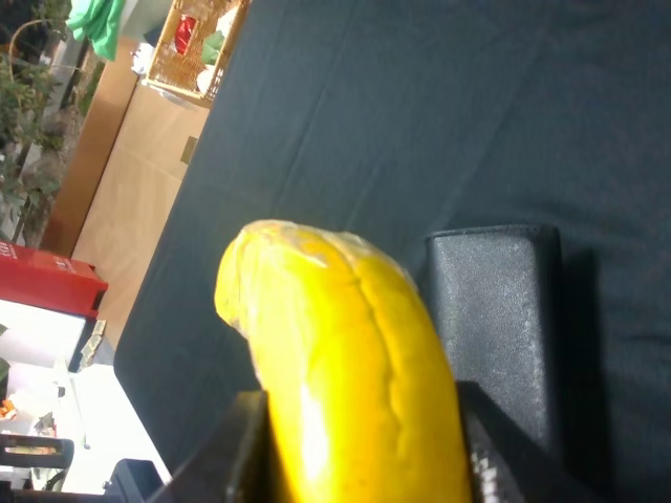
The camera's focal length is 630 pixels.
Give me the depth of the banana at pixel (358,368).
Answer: 9.0 centimetres
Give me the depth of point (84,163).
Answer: 358.4 centimetres
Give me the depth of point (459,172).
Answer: 38.2 centimetres
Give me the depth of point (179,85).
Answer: 149.6 centimetres
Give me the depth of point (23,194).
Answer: 371.8 centimetres
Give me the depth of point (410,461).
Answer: 8.5 centimetres
